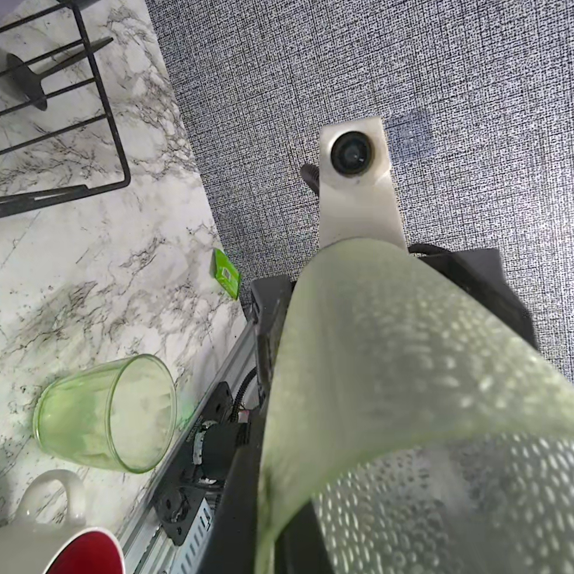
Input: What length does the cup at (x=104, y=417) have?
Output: 11.1 centimetres
